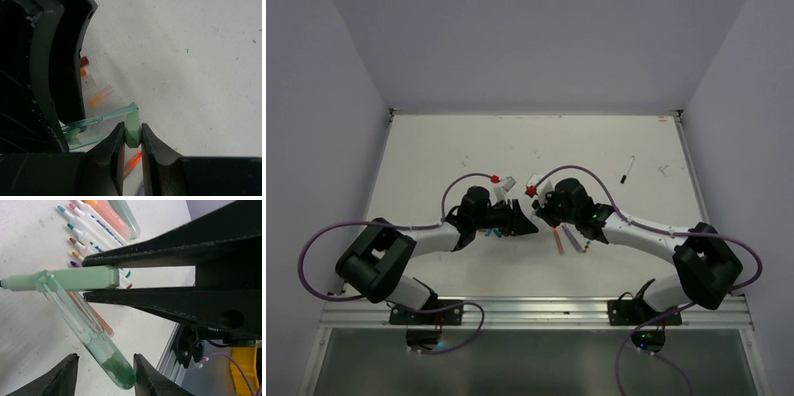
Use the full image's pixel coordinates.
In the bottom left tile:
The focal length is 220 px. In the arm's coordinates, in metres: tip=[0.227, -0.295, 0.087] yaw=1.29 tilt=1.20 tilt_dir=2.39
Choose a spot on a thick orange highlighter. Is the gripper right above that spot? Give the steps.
Thick orange highlighter: pixel (100, 206)
Spot straight below the gripper: (42, 355)
Offset right in the picture ~ 0.059 m
Offset up in the picture ~ 0.179 m
Picture right, in the arm's axes = (cos(yaw), sin(yaw)) = (cos(1.29), sin(1.29)) = (0.277, 0.961)
Picture up, in the arm's axes = (-sin(yaw), cos(yaw)) = (-0.961, 0.277)
Move = offset right * picture right + offset up * picture up = 0.059 * (0.277, 0.961) + 0.179 * (-0.961, 0.277) = (-0.156, 0.106) m
New position = tip + move = (0.227, -0.295) + (-0.156, 0.106) = (0.071, -0.189) m
Length of the move = sqrt((-0.156)**2 + 0.106**2) = 0.189 m
Lined up (within 0.02 m)? 0.189 >= 0.02, so no
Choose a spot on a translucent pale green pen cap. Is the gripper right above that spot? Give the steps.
Translucent pale green pen cap: pixel (90, 338)
Spot straight below the gripper: (42, 355)
Offset right in the picture ~ -0.031 m (measured in the arm's xy plane; from this camera angle, the point appears right of the landing spot)
Offset up in the picture ~ 0.011 m
Picture right, in the arm's axes = (cos(yaw), sin(yaw)) = (cos(1.29), sin(1.29)) = (0.277, 0.961)
Picture up, in the arm's axes = (-sin(yaw), cos(yaw)) = (-0.961, 0.277)
Move = offset right * picture right + offset up * picture up = -0.031 * (0.277, 0.961) + 0.011 * (-0.961, 0.277) = (-0.019, -0.027) m
New position = tip + move = (0.227, -0.295) + (-0.019, -0.027) = (0.208, -0.322) m
Length of the move = sqrt((-0.019)**2 + (-0.027)**2) = 0.033 m
Lined up (within 0.02 m)? 0.033 >= 0.02, so no
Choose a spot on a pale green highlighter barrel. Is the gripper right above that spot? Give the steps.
Pale green highlighter barrel: pixel (70, 279)
Spot straight below the gripper: (42, 355)
Offset right in the picture ~ -0.037 m (measured in the arm's xy plane; from this camera angle, the point appears right of the landing spot)
Offset up in the picture ~ 0.043 m
Picture right, in the arm's axes = (cos(yaw), sin(yaw)) = (cos(1.29), sin(1.29)) = (0.277, 0.961)
Picture up, in the arm's axes = (-sin(yaw), cos(yaw)) = (-0.961, 0.277)
Move = offset right * picture right + offset up * picture up = -0.037 * (0.277, 0.961) + 0.043 * (-0.961, 0.277) = (-0.052, -0.024) m
New position = tip + move = (0.227, -0.295) + (-0.052, -0.024) = (0.175, -0.319) m
Length of the move = sqrt((-0.052)**2 + (-0.024)**2) = 0.057 m
Lined up (within 0.02 m)? 0.057 >= 0.02, so no
